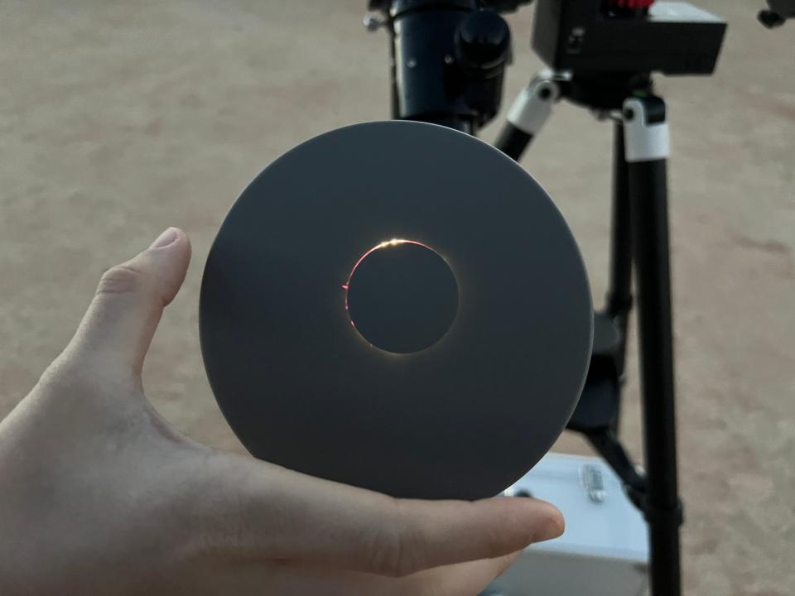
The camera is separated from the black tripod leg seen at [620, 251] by 1195 mm.
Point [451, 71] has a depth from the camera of 806 mm.
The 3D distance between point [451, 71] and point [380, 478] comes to 353 mm.
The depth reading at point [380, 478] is 621 mm.
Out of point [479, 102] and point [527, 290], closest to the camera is point [527, 290].
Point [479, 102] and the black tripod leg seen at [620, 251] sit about 437 mm from each other.
